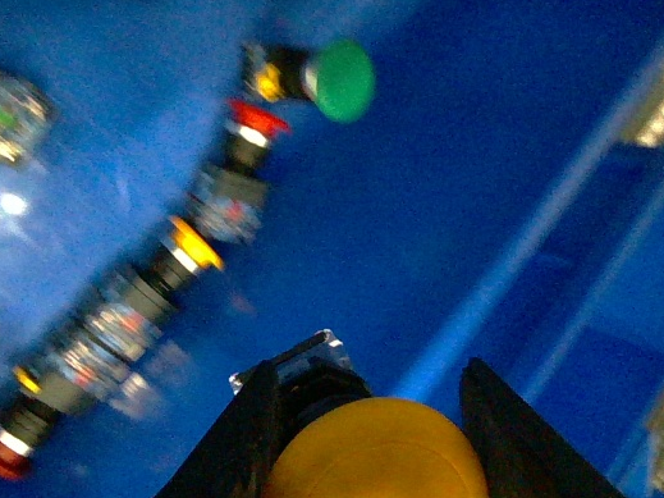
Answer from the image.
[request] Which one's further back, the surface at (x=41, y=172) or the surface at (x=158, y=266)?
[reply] The surface at (x=158, y=266)
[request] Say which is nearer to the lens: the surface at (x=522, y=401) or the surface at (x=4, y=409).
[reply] The surface at (x=522, y=401)
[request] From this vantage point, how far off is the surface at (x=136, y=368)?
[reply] 286 millimetres
